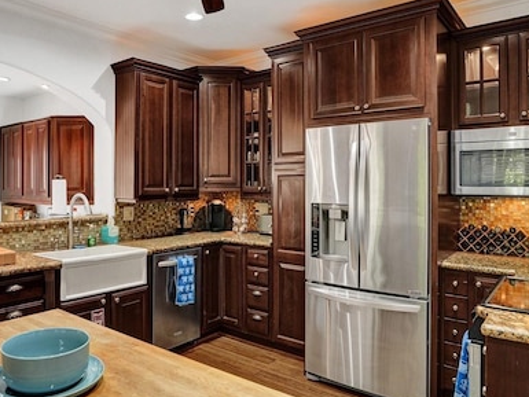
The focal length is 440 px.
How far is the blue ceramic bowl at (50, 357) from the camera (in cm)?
106.2
